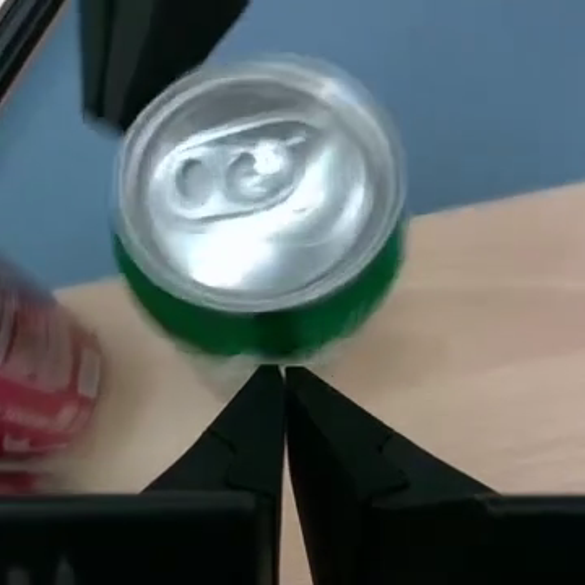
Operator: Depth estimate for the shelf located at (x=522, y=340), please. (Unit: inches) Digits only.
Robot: 8.2
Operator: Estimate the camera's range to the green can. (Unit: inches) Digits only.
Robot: 3.7
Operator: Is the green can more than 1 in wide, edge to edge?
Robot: Yes
